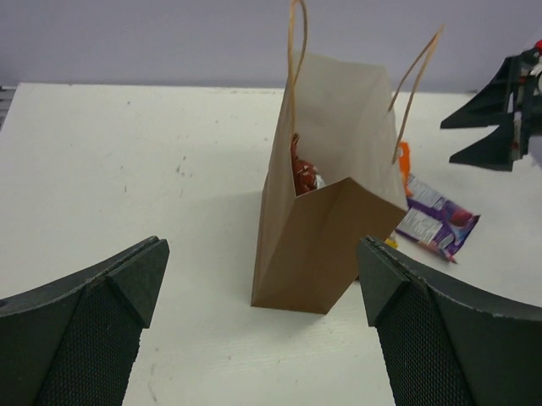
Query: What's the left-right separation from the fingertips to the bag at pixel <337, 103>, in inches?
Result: 3.4 inches to the right
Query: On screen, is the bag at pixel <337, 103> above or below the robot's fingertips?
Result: above
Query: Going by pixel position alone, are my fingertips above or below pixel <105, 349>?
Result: above
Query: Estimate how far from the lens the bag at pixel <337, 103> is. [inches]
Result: 16.3 inches
